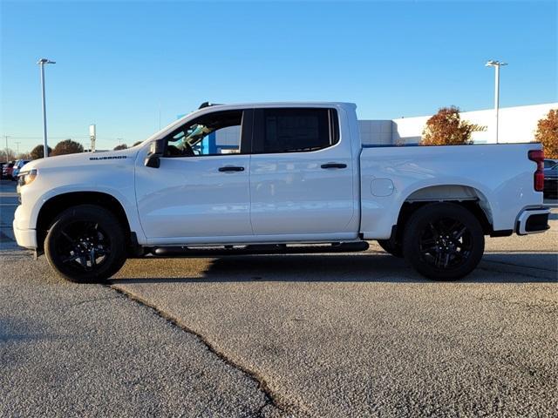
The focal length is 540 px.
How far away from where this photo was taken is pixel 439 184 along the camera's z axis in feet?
20.6

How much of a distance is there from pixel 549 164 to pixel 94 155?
782 inches

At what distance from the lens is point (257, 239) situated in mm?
6348

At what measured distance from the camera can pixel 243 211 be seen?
6219mm

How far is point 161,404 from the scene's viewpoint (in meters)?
3.21

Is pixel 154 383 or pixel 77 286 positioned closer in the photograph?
pixel 154 383

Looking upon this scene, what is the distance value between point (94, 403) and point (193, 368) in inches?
28.6

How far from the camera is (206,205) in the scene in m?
6.21

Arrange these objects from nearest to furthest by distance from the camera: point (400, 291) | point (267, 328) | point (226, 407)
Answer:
point (226, 407) < point (267, 328) < point (400, 291)

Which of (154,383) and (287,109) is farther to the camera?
(287,109)

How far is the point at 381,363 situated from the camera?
12.5ft

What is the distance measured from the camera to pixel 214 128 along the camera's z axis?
265 inches

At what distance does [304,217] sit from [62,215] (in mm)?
2814

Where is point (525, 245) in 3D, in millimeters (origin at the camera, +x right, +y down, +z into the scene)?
(4306, 633, 9367)

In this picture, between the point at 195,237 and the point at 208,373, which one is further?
the point at 195,237

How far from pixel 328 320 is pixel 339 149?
227 centimetres

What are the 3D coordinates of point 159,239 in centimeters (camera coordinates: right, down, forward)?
(-140, 36, 628)

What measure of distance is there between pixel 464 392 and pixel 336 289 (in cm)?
272

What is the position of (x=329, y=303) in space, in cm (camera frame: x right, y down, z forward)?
(51, 96, 541)

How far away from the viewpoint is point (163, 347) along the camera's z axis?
4.16 m

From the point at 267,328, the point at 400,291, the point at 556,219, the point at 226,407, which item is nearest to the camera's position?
the point at 226,407

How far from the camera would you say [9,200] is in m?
21.3

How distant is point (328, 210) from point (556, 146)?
3421 centimetres
